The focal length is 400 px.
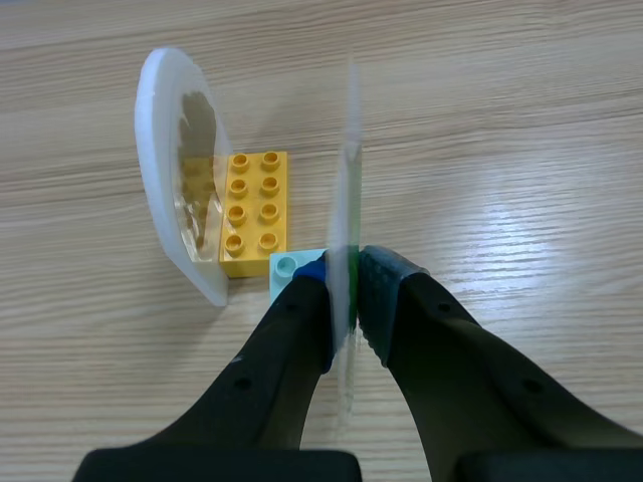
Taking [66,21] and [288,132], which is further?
[66,21]

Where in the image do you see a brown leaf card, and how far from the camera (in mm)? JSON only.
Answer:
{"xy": [189, 151], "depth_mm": 148}

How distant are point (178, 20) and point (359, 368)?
1.045 ft

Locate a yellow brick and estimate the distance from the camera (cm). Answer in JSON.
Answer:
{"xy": [252, 213], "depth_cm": 19.3}

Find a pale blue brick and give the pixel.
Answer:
[286, 269]

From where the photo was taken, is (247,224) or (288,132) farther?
(288,132)

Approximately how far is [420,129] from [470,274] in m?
0.10

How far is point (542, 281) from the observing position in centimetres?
18.1

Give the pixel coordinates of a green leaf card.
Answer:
[349,171]

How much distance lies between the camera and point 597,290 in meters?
0.18

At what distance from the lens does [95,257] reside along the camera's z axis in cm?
22.5

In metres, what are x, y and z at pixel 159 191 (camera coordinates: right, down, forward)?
(-0.050, -0.018, 0.118)

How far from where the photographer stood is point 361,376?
0.570ft

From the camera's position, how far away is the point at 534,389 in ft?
0.22

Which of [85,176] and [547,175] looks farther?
[85,176]

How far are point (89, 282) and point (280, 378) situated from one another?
0.631ft

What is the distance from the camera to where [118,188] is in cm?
24.7

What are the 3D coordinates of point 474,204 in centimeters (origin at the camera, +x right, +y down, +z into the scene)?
(7.8, -2.4, 20.5)

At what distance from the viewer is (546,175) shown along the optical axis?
0.679 feet

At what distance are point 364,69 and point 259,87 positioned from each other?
7.2 cm

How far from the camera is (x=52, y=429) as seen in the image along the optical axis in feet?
0.60
